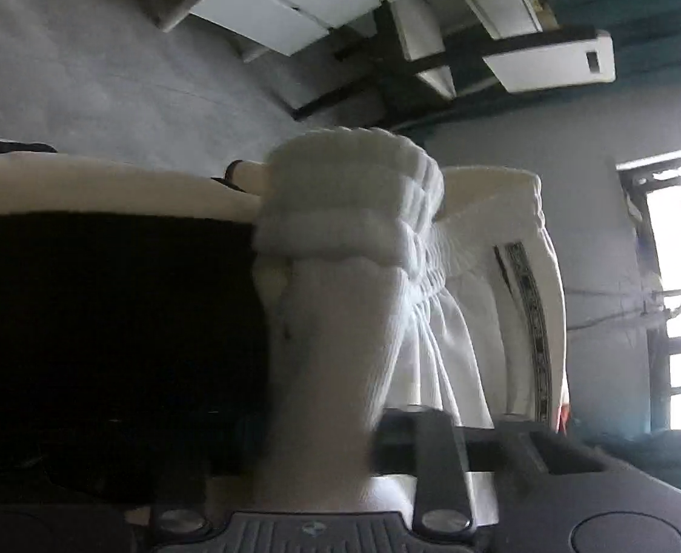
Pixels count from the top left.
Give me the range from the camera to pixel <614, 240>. Roughly 5 ft
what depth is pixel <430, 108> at Roughly 5 ft
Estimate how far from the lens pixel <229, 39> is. Roughly 4 ft
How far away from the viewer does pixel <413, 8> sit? Roughly 4 ft
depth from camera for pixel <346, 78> Roughly 5 ft
